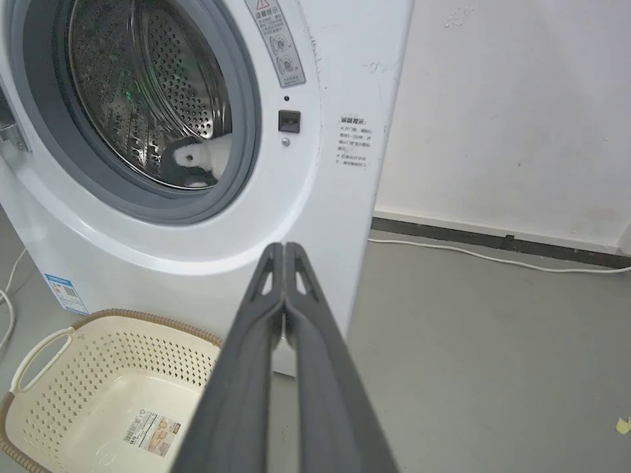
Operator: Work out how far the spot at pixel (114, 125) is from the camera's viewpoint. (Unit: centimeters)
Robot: It's about 57.8 cm away.
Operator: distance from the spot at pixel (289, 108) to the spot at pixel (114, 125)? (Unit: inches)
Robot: 16.2 in
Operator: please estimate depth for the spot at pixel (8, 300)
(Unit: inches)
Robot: That's 28.4 in.
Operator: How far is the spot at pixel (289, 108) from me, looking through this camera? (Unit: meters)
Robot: Around 0.367 m.
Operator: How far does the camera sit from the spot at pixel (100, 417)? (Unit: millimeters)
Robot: It's roughly 537 mm from the lens.
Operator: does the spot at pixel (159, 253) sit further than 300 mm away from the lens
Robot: Yep
